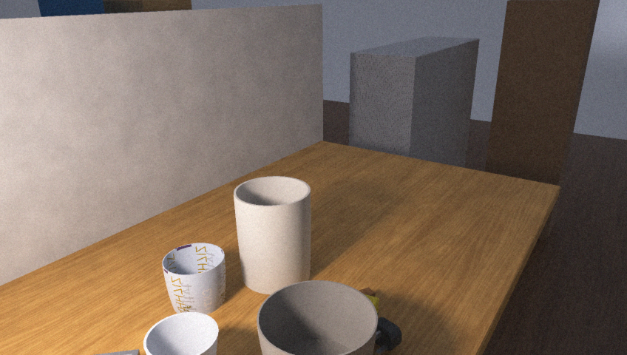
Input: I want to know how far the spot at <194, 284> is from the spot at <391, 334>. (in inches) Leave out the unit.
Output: 11.7
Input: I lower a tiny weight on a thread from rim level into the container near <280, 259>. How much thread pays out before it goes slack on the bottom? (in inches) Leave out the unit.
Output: 6.2
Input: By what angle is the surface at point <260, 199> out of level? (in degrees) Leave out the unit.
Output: 90
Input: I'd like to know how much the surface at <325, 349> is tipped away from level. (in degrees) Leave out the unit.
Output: 0
